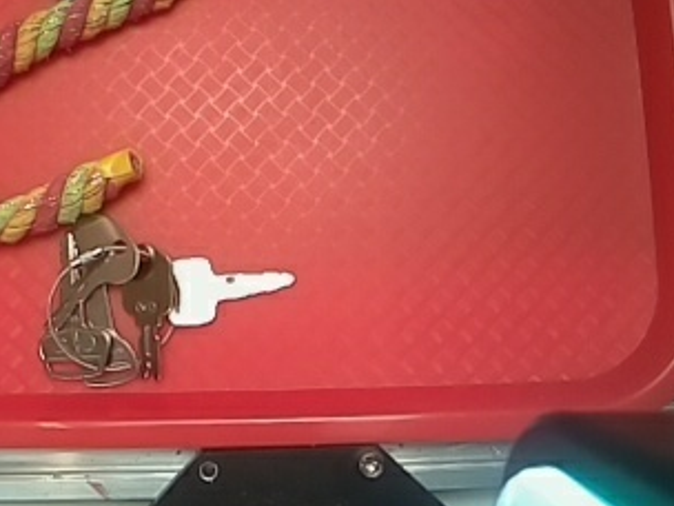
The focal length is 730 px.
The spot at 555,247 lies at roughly 30.4 centimeters from the camera.
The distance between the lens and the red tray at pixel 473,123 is 30.2 centimeters.
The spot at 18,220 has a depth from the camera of 26.0 centimeters.
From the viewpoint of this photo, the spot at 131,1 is 26.9 centimeters away.
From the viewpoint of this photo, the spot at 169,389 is 27.7 centimeters away.
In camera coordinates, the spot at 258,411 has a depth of 27.4 centimeters.
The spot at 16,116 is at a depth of 27.1 centimeters.
